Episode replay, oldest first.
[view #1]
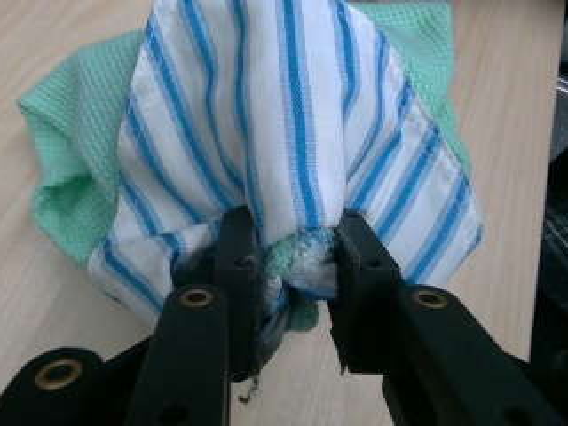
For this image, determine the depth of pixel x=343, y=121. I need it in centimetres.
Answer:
9.4cm
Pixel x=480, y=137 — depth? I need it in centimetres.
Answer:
21.5cm
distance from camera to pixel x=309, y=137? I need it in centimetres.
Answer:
8.9cm
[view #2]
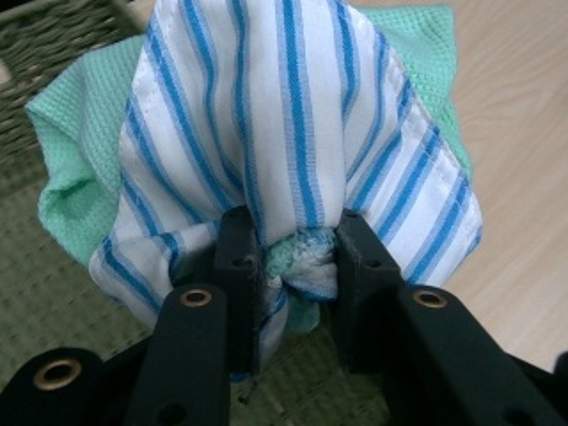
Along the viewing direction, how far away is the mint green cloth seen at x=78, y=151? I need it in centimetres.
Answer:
13.4cm
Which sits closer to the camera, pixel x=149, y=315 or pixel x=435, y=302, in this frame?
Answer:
Pixel x=435, y=302
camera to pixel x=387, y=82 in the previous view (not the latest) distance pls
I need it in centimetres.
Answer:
10.5cm
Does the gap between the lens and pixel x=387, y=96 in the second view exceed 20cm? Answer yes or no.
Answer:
No
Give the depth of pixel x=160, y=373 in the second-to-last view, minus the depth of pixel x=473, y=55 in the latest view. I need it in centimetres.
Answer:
-37.2cm
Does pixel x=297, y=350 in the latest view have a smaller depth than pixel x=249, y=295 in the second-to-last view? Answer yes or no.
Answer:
No
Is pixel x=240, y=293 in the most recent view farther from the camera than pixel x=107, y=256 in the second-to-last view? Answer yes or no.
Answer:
No
